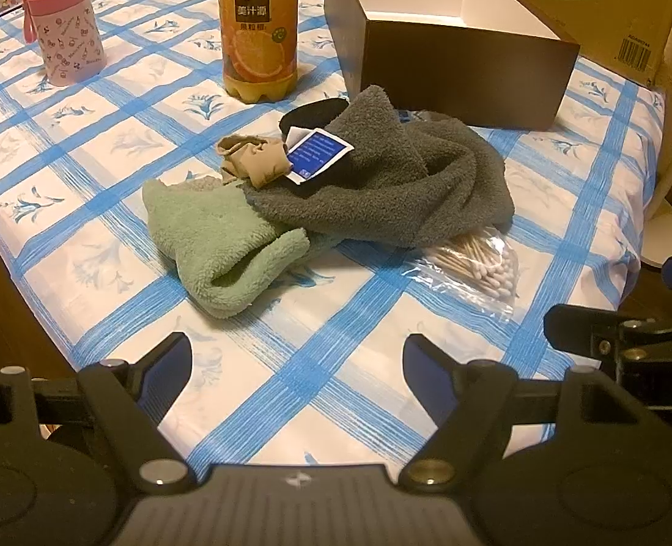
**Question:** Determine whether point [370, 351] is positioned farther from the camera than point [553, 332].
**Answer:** Yes

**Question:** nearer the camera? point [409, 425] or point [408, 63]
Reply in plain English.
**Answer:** Depth-wise, of point [409, 425] and point [408, 63], the nearer is point [409, 425].

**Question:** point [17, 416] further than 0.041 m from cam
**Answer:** Yes

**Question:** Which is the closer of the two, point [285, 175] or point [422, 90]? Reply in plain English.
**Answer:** Weighing point [285, 175] against point [422, 90] for camera distance, the nearer is point [285, 175].

